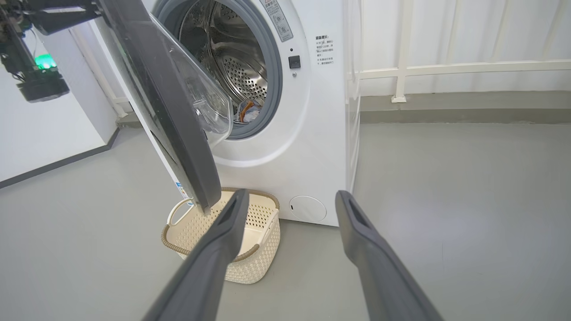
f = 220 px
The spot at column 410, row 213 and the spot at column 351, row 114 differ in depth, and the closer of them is the spot at column 351, row 114.
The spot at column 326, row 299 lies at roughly 45.2 cm from the camera.
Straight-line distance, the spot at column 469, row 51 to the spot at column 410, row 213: 85.9 cm.
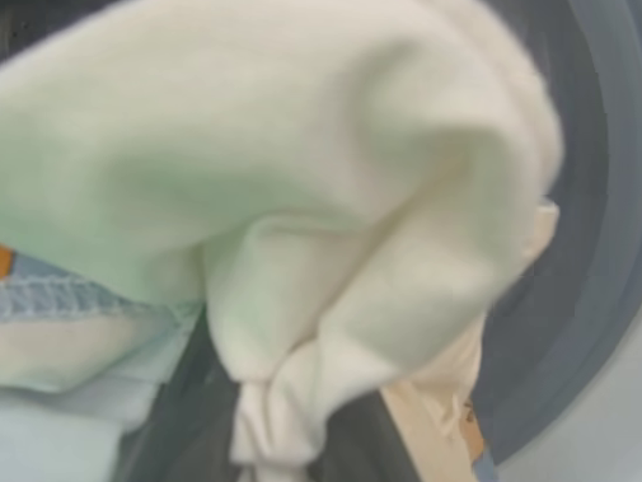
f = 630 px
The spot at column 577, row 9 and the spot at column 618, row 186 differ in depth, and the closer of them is the spot at column 577, row 9.
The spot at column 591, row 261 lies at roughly 23.0 cm from the camera.
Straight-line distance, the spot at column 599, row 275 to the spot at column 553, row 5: 9.8 cm.
